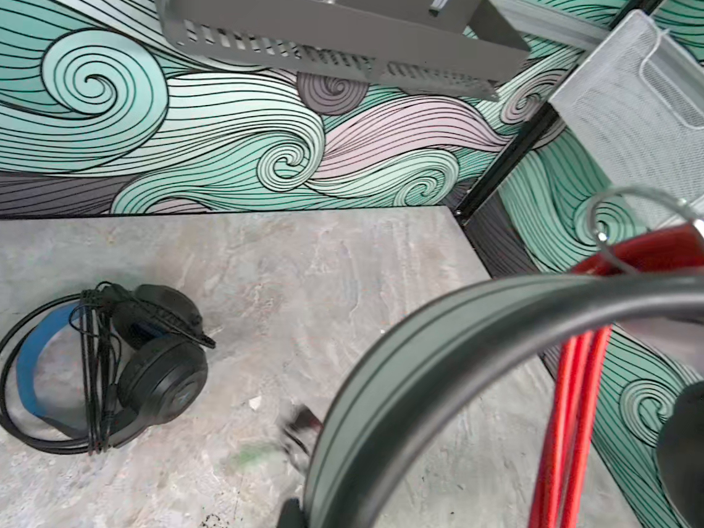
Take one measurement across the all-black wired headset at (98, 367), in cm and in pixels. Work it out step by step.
True size ≈ 18.3 cm
Opposite edges: (63, 297), (133, 438)
Size in the image = sqrt((133 - 63)^2 + (438 - 297)^2) = 157 px
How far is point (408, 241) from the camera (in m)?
0.836
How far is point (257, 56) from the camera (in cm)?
37.3
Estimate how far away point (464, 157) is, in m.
0.855
